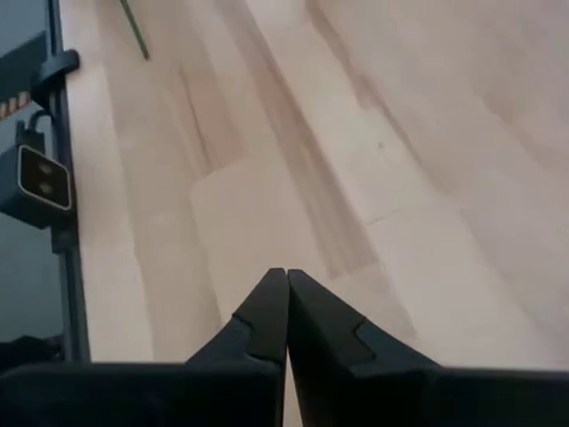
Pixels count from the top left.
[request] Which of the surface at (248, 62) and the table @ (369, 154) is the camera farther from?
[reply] the surface at (248, 62)
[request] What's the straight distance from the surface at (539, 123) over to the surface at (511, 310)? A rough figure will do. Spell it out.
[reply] one hundred three millimetres
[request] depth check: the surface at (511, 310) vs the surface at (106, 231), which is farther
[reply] the surface at (106, 231)
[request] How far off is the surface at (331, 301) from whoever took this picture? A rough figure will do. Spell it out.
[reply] eighty-three millimetres
